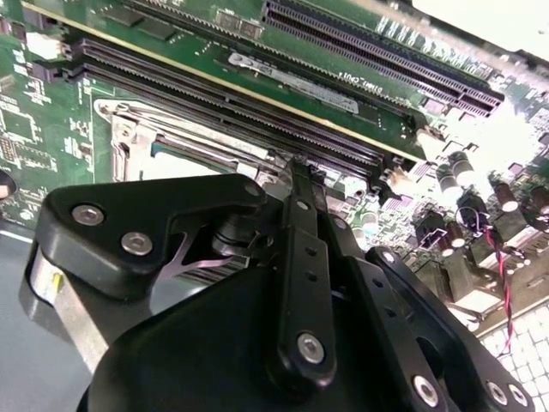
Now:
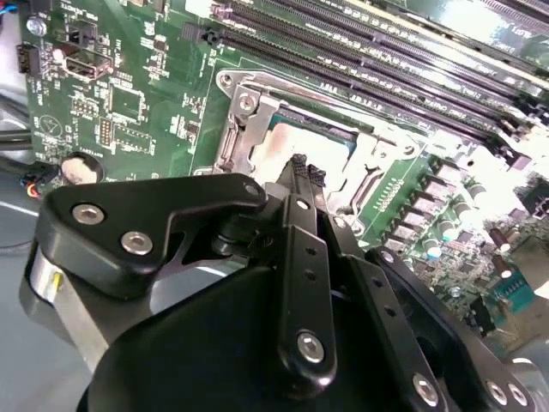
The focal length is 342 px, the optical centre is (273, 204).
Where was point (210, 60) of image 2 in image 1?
[86, 89]
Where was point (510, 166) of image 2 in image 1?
[381, 205]
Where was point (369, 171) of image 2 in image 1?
hidden
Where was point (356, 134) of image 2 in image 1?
[236, 163]
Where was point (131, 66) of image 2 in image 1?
[13, 91]
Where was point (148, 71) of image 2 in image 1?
[30, 96]
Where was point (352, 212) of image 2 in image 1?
hidden
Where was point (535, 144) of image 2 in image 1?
[405, 186]
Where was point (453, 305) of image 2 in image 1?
hidden
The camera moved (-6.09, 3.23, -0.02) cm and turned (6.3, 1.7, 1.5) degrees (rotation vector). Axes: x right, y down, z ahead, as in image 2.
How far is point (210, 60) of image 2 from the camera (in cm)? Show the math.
Match in image 1: (86, 89)
Lens distortion: small
With the camera's turn undone = (86, 89) rotated by (-6.3, -1.7, -1.5) degrees = (76, 133)
Shift in x = 76 − 210 = -134 px
Pixels from centre = 76 − 273 = -197 px
Depth = (focal length × move right − pixels from centre × move ahead) ÷ shift = (342 × (-6.09) − (-197) × (-0.02)) ÷ (-134) = (-2082.78 − 3.94) ÷ (-134) = -2086.72 ÷ (-134) = 15.6 cm
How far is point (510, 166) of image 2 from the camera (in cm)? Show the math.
Match in image 1: (381, 205)
Lens distortion: small
With the camera's turn undone = (381, 205) rotated by (-6.3, -1.7, -1.5) degrees = (371, 240)
Shift in x = 371 − 510 = -139 px
Pixels from centre = 371 − 273 = 98 px
Depth = (focal length × move right − pixels from centre × move ahead) ÷ shift = (342 × (-6.09) − 98 × (-0.02)) ÷ (-139) = (-2082.78 − (-1.96)) ÷ (-139) = -2080.82 ÷ (-139) = 15.0 cm
